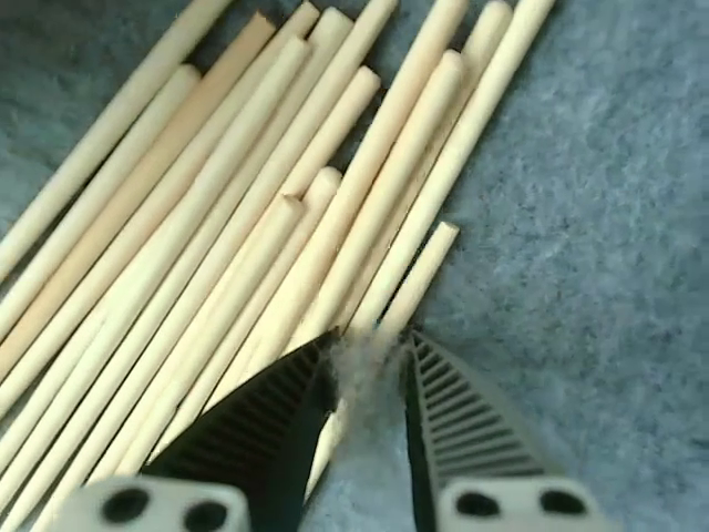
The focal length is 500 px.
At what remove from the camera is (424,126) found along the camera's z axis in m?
0.10

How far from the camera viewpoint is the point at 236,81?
0.10 metres

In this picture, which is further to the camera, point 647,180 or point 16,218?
point 16,218

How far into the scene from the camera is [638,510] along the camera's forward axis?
13.1 cm

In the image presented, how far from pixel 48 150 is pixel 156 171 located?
0.101 ft

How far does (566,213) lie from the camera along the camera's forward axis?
0.356 feet

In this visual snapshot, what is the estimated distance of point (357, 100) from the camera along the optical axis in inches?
3.98

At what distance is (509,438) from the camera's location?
0.09 meters

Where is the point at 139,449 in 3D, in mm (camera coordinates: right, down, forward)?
(-62, 52, 144)

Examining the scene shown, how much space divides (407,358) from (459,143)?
0.05 meters

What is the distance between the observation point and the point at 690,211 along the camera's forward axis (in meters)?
0.10

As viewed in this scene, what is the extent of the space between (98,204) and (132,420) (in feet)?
0.21

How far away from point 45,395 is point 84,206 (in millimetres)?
60

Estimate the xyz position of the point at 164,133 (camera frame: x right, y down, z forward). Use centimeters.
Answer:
(-4.1, -2.9, 10.9)

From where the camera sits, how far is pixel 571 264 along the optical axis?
0.369ft

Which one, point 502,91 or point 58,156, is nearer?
point 502,91

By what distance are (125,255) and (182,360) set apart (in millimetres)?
31

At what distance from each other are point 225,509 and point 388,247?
2.48 inches

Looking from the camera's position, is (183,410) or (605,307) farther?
(183,410)

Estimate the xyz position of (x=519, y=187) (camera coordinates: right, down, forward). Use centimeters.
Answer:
(3.6, -1.7, 10.8)

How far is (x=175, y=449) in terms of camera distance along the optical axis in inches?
3.44
